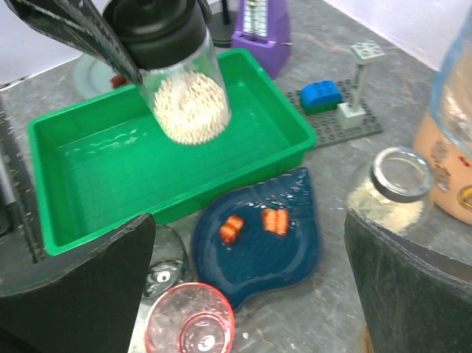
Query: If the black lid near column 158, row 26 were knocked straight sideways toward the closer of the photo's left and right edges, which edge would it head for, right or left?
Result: left
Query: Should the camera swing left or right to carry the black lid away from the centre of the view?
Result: right
